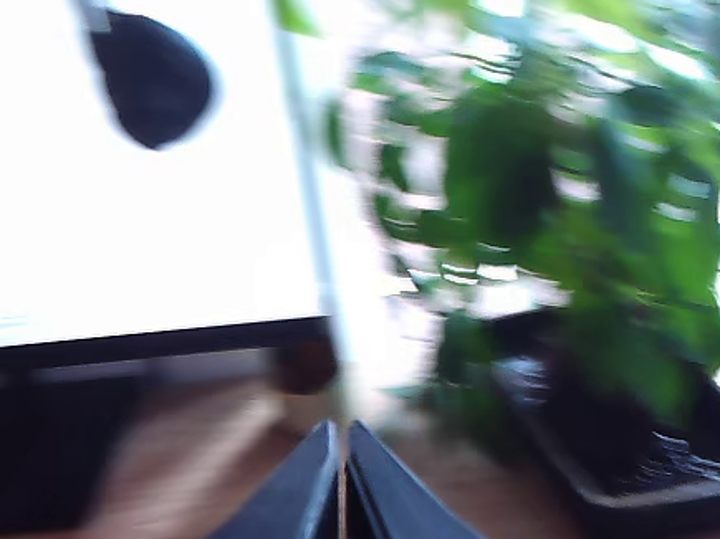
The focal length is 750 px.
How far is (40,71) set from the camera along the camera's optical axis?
0.406 m

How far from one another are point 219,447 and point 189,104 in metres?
0.255

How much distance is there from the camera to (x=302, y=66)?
0.419 m

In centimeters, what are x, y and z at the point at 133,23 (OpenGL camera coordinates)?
(-12.0, 13.0, -39.7)

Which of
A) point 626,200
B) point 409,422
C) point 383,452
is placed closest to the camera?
point 383,452

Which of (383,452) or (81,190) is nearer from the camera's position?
(383,452)

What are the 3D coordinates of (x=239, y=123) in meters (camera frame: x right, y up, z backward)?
(-0.068, 0.082, -0.420)

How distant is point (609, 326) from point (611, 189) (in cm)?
8.7

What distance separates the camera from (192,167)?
42.9 cm

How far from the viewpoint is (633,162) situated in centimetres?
42.8

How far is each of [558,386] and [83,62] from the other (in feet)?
1.193

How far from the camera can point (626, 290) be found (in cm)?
45.4

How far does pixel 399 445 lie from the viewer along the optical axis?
519 millimetres

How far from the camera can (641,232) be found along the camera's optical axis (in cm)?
43.9

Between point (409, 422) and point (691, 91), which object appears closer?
point (691, 91)

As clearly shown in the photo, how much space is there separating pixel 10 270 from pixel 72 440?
0.541ft

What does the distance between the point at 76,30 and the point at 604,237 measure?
1.038 ft

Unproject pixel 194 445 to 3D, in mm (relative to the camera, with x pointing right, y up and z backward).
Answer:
(-122, -130, -547)

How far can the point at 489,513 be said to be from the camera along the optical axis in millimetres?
456

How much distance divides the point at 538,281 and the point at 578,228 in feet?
0.156

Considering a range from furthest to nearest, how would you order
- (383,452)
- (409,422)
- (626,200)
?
1. (409,422)
2. (626,200)
3. (383,452)

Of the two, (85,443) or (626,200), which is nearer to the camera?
(626,200)

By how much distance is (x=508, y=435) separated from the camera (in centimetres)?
50.4
